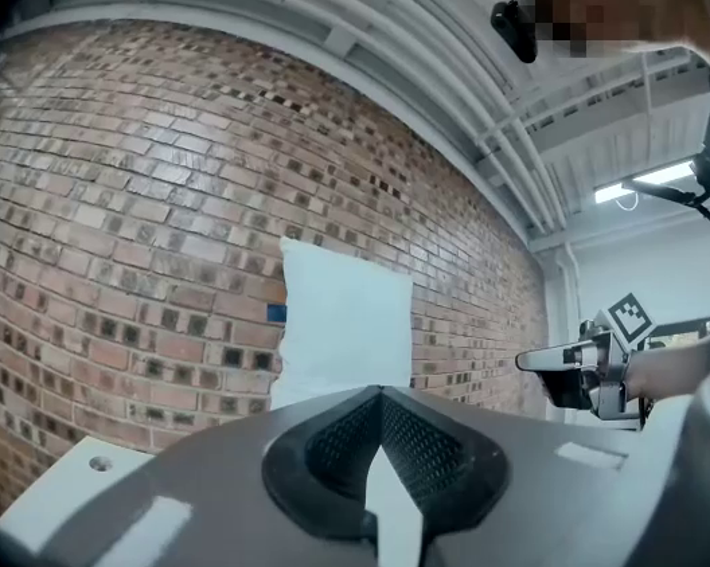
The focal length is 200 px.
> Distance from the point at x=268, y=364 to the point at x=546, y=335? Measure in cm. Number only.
322.2
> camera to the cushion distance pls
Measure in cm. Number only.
45.3
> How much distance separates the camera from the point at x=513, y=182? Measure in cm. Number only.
134.6
